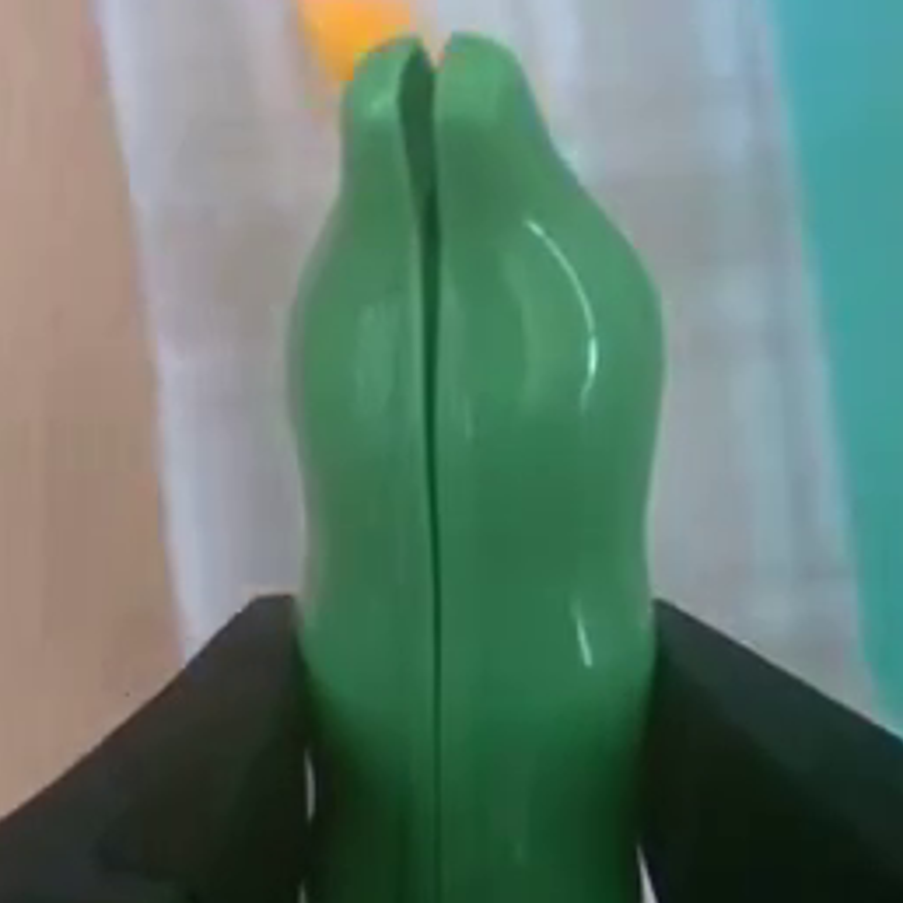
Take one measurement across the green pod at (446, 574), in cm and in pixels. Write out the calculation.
Physical size: about 2.6 cm
Edges: (307, 575), (646, 573)
Size in the image = sqrt((646 - 307)^2 + (575 - 573)^2) = 339 px
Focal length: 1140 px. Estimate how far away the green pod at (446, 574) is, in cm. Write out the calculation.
Distance from the camera = focal length * physical size / size in the image = 1140 * 2.6 / 339 = 8.7 cm
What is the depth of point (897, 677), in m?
0.188
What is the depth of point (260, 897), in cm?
7.7
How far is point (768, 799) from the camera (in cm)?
7.2
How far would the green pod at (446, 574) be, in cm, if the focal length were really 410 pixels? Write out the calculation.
Distance from the camera = focal length * physical size / size in the image = 410 * 2.6 / 339 = 3.1 cm
